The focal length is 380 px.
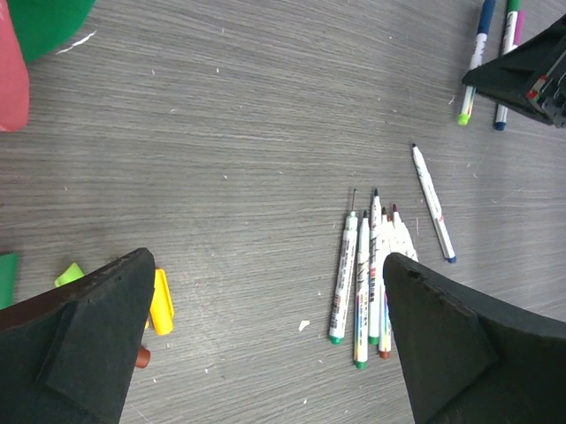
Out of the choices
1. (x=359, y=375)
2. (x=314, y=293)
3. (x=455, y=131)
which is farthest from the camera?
(x=455, y=131)

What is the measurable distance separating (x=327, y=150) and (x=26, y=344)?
25.9 cm

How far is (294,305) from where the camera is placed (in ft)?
0.959

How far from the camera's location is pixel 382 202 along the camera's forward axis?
0.342 meters

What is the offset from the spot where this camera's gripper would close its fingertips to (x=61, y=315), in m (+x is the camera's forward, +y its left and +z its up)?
(-0.065, 0.044, -0.004)

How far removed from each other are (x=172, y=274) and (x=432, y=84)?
30.1 cm

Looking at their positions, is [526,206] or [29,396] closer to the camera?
[29,396]

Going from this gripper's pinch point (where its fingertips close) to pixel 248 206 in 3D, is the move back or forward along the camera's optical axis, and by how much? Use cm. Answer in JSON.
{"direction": "forward", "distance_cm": 11.8}

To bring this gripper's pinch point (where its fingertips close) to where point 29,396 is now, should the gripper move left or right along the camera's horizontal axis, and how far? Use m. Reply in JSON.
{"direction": "left", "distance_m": 0.043}

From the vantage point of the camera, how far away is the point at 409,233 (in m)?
0.364

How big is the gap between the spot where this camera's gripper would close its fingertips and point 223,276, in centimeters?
11.7

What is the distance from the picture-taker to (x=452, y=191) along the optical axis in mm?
398

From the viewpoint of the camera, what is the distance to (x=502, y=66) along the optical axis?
1.195ft

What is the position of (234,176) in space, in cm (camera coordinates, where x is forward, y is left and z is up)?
(26.1, 3.3, 2.4)

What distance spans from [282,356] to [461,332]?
8.65 inches

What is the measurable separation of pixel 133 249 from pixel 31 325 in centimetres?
15.5

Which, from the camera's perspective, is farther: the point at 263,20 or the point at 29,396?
the point at 263,20

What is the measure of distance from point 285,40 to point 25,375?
26.6 cm

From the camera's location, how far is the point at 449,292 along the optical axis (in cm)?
9.9

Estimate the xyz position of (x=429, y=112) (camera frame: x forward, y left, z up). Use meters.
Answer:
(0.373, -0.142, 0.096)

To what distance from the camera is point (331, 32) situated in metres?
0.302

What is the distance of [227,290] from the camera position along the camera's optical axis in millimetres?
260

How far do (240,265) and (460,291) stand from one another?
183mm

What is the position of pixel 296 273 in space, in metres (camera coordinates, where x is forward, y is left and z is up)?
(0.292, -0.010, -0.047)

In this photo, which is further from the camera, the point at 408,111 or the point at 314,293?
the point at 408,111

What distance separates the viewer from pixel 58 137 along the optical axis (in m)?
0.201

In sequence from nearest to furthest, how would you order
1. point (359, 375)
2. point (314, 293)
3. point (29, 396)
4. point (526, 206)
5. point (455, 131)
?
point (29, 396) < point (314, 293) < point (359, 375) < point (455, 131) < point (526, 206)
